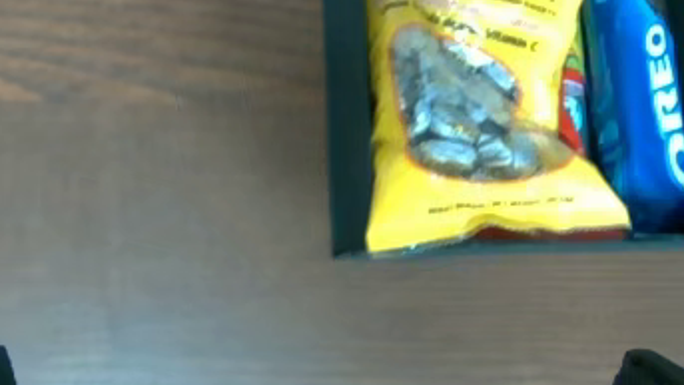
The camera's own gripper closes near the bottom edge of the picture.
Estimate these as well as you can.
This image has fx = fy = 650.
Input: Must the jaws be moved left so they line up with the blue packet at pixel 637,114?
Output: No.
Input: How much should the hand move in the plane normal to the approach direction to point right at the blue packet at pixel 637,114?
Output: 0.168 m right / 0.055 m down.
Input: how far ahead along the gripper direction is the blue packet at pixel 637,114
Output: 0.233 m.
